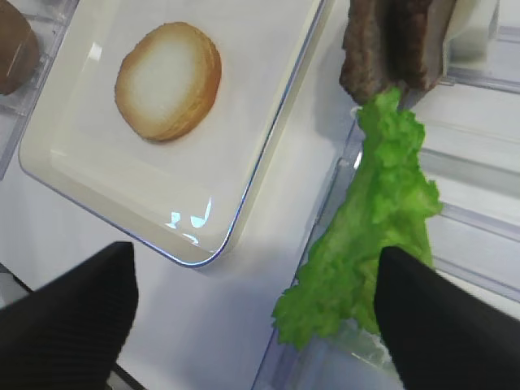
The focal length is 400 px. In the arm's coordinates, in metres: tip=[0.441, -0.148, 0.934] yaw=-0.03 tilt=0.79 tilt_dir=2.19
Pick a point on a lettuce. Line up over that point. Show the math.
Lettuce: at (387, 207)
Going straight down, the gripper lands at: (325, 266)
Gap right in the picture ≈ 0.029 m
Gap up in the picture ≈ 0.021 m
Picture right, in the arm's axes = (cos(yaw), sin(yaw)) = (cos(-0.03), sin(-0.03)) = (1.000, -0.030)
Picture up, in the arm's axes = (-sin(yaw), cos(yaw)) = (0.030, 1.000)
Move = gap right × picture right + gap up × picture up = 0.029 × (1.000, -0.030) + 0.021 × (0.030, 1.000) = (0.030, 0.020) m
Target = tip + move = (0.441, -0.148) + (0.030, 0.020) = (0.471, -0.128) m
Distance to move = √(0.030² + 0.020²) = 0.036 m
Lined up already (within 0.02 m)? 0.036 ≥ 0.02, so no
